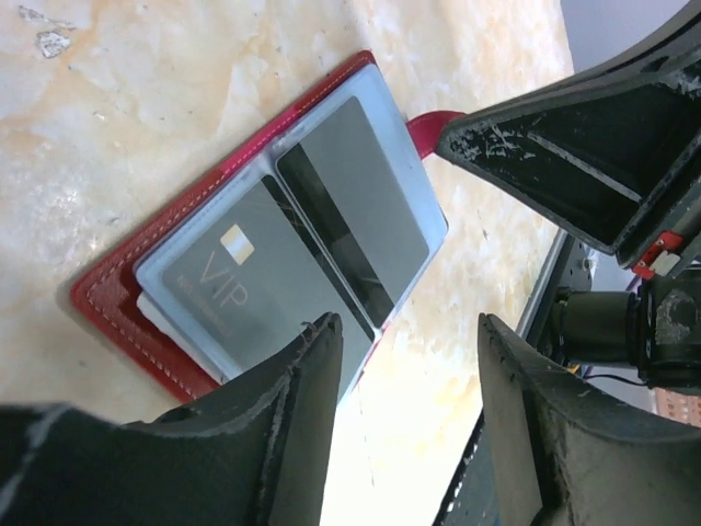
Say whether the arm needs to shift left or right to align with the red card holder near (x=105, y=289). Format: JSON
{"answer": "left"}
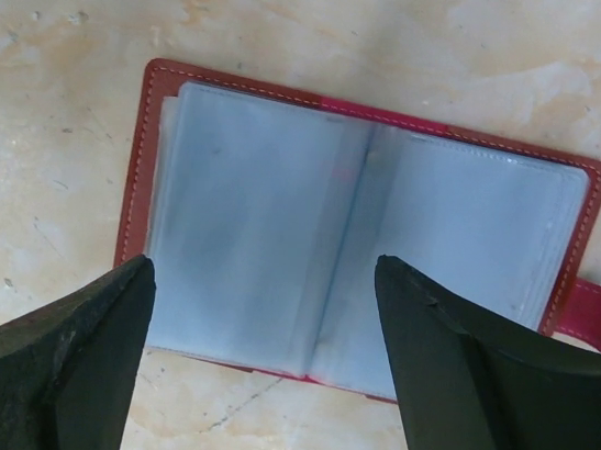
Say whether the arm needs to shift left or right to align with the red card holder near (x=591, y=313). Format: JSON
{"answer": "right"}
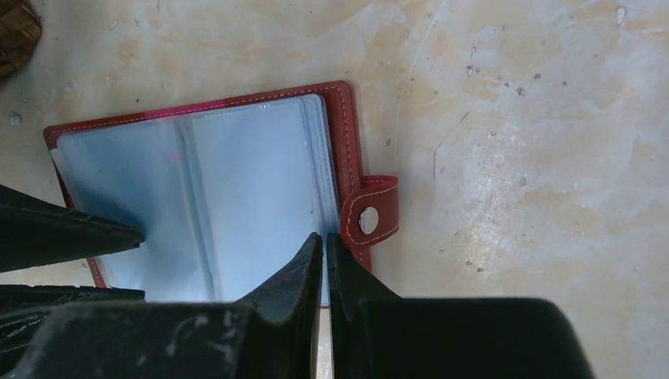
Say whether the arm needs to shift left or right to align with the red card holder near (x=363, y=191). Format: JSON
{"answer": "right"}
